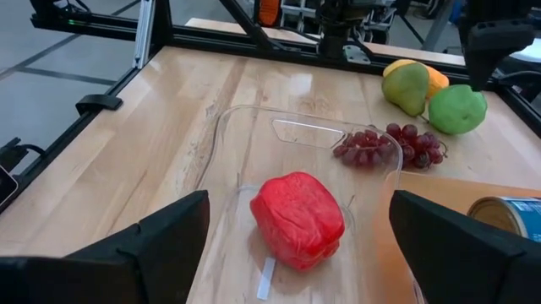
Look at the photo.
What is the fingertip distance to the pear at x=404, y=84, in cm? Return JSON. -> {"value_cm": 42.6}
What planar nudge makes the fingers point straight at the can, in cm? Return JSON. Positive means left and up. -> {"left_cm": -20.0, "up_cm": -7.9}
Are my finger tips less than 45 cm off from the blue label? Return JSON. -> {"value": true}
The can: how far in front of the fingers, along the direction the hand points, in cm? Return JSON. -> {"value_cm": 11.2}
